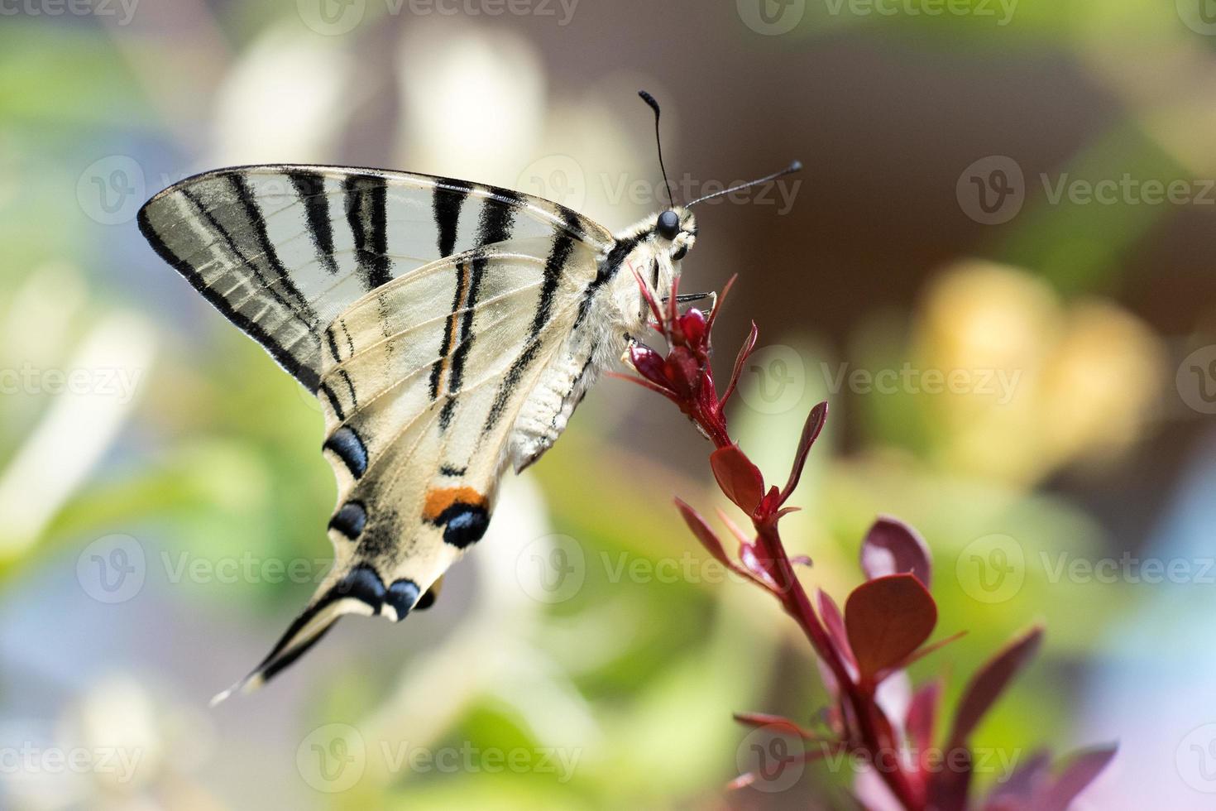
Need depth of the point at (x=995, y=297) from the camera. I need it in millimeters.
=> 157mm
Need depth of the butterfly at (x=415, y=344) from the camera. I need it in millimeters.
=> 120mm
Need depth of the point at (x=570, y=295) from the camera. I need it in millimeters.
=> 122mm
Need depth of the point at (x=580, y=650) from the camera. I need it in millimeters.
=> 159mm
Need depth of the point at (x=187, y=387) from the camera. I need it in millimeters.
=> 170mm
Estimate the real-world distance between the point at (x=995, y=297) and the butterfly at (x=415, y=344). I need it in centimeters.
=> 7.2cm
